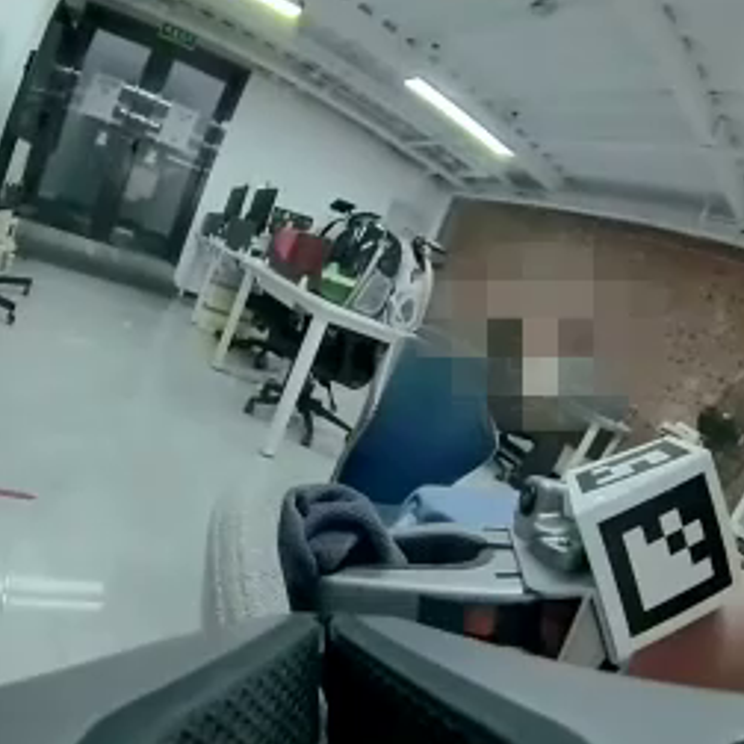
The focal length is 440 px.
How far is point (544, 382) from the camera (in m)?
3.30
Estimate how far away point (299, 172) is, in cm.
487.5
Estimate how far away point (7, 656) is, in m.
0.73
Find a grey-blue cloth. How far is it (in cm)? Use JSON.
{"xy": [332, 527], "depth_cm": 21.5}
